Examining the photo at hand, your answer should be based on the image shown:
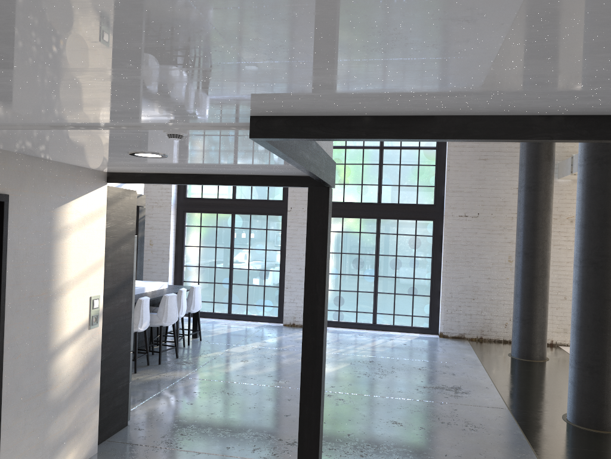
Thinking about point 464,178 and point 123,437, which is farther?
point 464,178

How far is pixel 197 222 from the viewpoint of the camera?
11.2 m

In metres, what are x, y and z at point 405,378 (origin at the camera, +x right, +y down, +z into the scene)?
(1.32, 1.85, 6.99)

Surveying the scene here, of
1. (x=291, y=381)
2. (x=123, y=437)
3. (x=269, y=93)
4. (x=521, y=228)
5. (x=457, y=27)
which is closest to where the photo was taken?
(x=457, y=27)

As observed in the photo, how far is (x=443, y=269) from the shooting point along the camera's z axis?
9.95 m

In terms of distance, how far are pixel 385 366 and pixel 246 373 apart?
2044mm

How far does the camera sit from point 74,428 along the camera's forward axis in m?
4.00

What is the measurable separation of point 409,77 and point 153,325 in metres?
6.43

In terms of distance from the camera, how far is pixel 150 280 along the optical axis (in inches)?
436

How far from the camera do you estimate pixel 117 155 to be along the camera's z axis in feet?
10.6

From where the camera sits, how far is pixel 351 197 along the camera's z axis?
34.8 ft

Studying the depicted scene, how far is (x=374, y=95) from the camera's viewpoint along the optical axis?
5.35 feet

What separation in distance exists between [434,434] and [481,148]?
6.29 metres

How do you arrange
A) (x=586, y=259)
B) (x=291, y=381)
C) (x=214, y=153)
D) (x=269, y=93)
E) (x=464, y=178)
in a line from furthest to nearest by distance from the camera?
(x=464, y=178) → (x=291, y=381) → (x=586, y=259) → (x=214, y=153) → (x=269, y=93)

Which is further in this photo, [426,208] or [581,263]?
[426,208]

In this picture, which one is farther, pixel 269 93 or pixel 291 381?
pixel 291 381

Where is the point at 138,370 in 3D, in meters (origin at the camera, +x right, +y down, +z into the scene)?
(-2.16, 1.71, 6.85)

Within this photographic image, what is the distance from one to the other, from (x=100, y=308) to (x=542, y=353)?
270 inches

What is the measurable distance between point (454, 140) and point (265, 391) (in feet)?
16.1

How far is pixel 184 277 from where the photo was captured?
37.0 ft

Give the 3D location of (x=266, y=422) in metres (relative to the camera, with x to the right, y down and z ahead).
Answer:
(-0.38, 1.80, 5.16)

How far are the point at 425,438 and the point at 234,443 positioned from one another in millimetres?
1752

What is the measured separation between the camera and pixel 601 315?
208 inches
